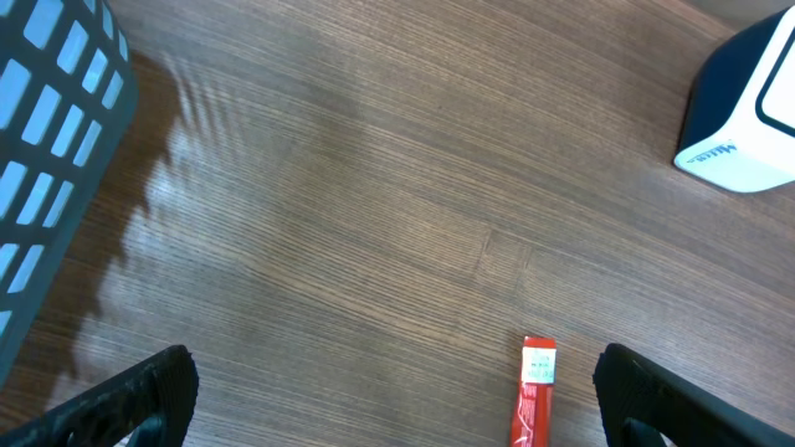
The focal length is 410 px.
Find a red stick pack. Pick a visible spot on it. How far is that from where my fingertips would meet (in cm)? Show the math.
Where the fingertips would meet: at (394, 367), depth ≈ 9.5 cm
Red stick pack: at (537, 380), depth ≈ 30.2 cm
Ahead = object depth − fingertip depth = 30.2 − 9.5 = 20.7 cm
Right of the fingertips ≈ 10.5 cm
Down from the fingertips ≈ 8.4 cm
Distance = √(ahead² + right² + down²) = √(20.7² + 10.5² + 8.4²) = 24.7 cm
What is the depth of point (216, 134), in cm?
29.0
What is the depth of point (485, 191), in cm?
32.1
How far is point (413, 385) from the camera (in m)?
0.291
